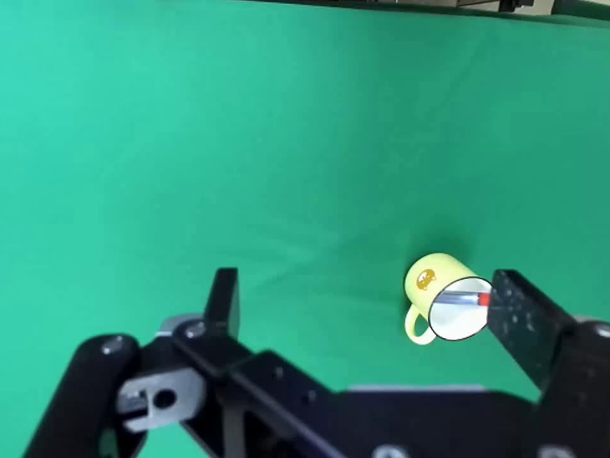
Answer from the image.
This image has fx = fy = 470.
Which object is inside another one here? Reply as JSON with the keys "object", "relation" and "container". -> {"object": "marker", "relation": "in", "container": "yellow mug"}
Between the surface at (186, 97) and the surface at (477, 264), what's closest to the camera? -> the surface at (186, 97)
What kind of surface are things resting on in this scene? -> They are resting on a plain green surface.
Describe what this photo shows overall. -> A yellow mug lies tipped on its side on a green surface, with a red-tipped marker-like object inside it. Parts of a dark gripper reach in from the bottom of the view, with one finger close to the mug's opening.
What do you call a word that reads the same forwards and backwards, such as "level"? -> It is called a palindrome.
